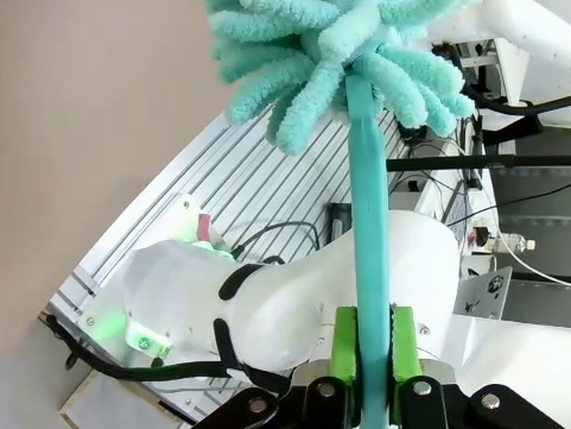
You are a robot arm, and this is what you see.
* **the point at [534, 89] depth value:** 308.7cm
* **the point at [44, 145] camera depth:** 33.1cm
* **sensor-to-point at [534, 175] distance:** 322.5cm
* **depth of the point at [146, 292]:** 51.9cm
